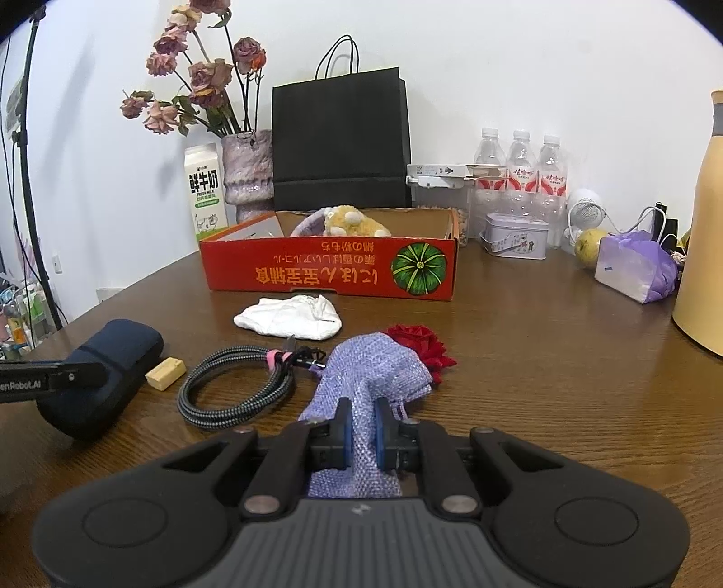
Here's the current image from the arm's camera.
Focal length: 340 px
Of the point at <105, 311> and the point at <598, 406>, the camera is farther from the point at <105, 311>.
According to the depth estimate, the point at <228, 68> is 43.3 cm from the camera.
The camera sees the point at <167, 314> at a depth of 37.6 cm.
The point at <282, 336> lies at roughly 30.4 cm from the camera.
